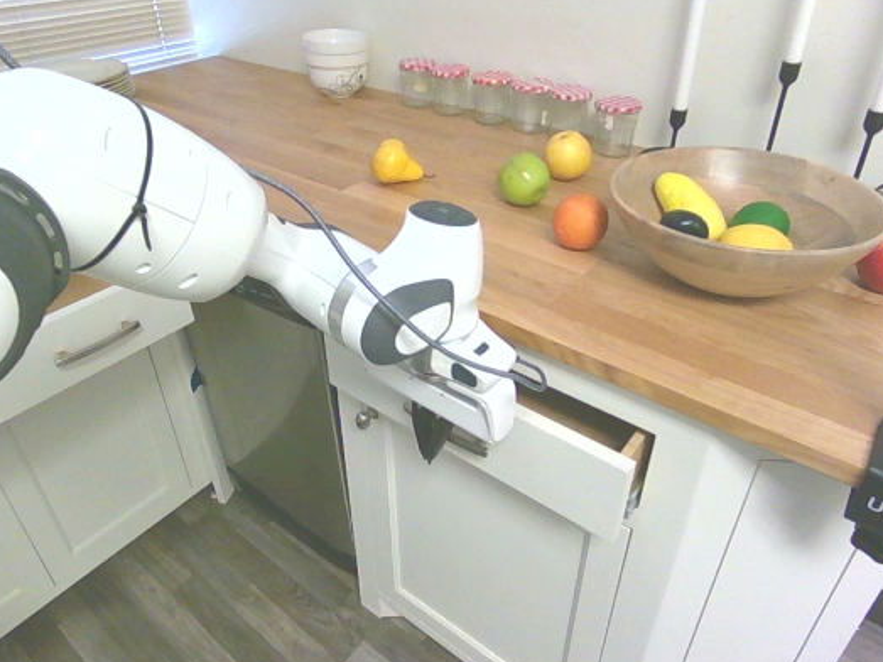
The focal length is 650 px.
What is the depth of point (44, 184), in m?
0.318
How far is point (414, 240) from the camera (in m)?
0.600
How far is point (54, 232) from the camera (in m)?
0.306
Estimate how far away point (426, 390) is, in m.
0.750
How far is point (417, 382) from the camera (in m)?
0.754
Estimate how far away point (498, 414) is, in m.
0.680
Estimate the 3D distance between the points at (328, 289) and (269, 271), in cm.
5.8
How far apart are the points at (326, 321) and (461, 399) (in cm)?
19.2
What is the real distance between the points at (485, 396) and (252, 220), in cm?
34.8
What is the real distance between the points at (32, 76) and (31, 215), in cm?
8.1
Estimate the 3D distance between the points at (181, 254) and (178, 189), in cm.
3.9
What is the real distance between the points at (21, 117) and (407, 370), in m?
0.510
